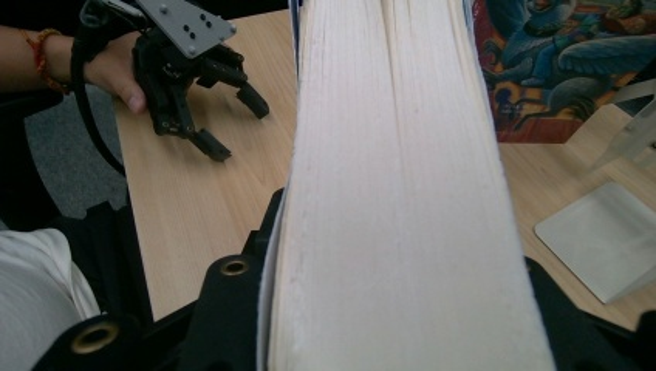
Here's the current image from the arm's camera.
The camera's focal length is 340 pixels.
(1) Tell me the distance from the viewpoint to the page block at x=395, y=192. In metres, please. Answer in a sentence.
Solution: The page block at x=395, y=192 lies at roughly 0.069 metres from the camera.
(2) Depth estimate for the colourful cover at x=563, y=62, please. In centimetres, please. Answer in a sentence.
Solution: The colourful cover at x=563, y=62 lies at roughly 31.9 centimetres from the camera.
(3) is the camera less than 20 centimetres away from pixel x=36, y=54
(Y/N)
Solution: N
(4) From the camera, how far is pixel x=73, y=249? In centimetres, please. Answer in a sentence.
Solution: In camera coordinates, pixel x=73, y=249 has a depth of 34.1 centimetres.
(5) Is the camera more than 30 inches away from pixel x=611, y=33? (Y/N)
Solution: N
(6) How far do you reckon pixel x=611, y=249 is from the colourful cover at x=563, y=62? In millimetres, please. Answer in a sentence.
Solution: The real-world distance between pixel x=611, y=249 and the colourful cover at x=563, y=62 is approximately 185 millimetres.
